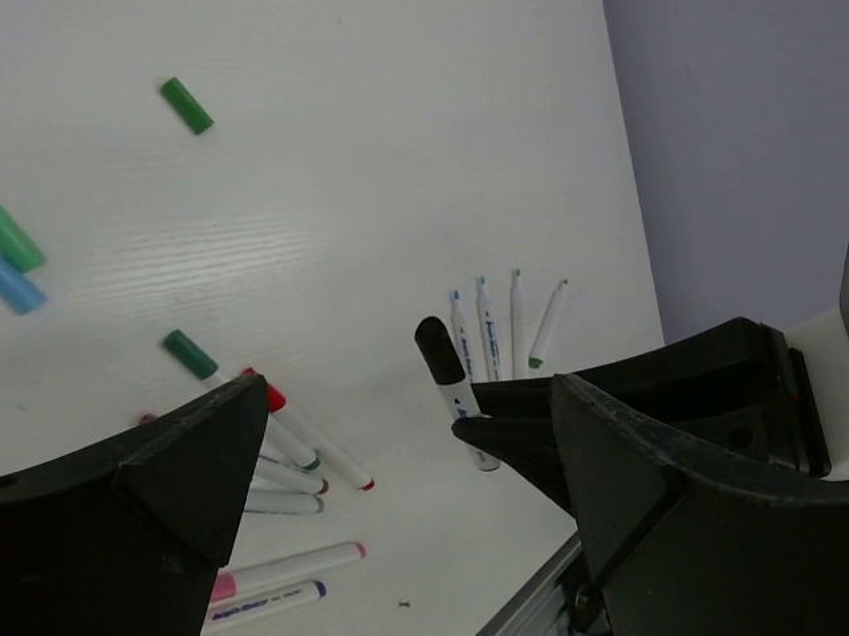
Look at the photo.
Q: Which direction, left or right, aligns the end effector with the dark green cap at (175, 93)?
A: That's left.
Q: Determine if the blue cap at (21, 294) is positioned left of the end effector.
A: Yes
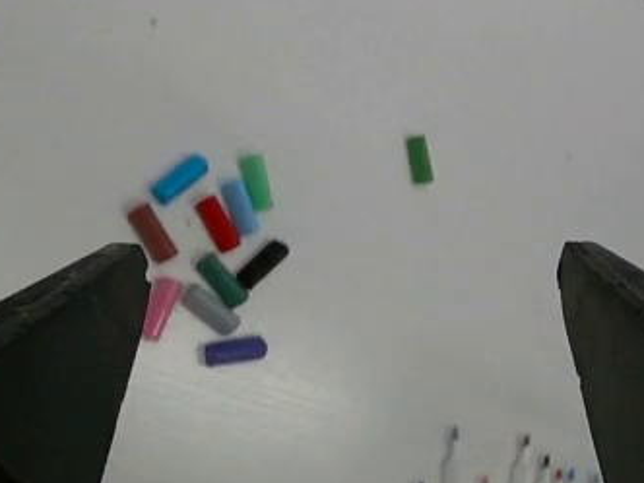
Q: Which direction, left or right, aligns the end effector with the pink cap?
A: That's left.
